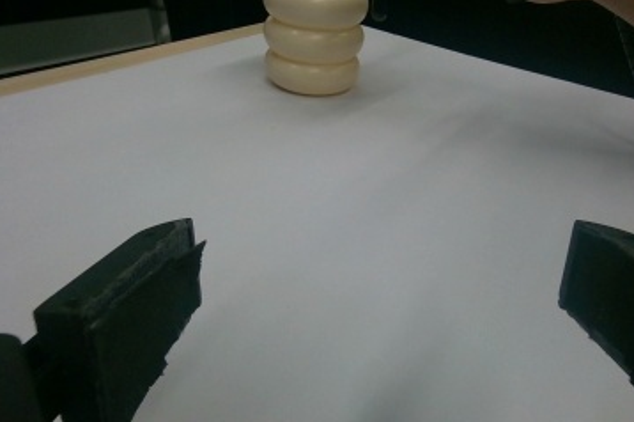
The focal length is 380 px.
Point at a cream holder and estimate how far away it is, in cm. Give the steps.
Pixel: (312, 25)
Endpoints: (270, 46), (360, 46)
Span in pixels = 360 - 270 = 90 px
Physical span ~ 8.9 cm
Depth = focal length * physical span / span in pixels = 380 * 8.9 / 90 = 37.6 cm
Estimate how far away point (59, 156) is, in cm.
27.4
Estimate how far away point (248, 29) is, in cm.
56.2
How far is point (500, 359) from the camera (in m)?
0.184
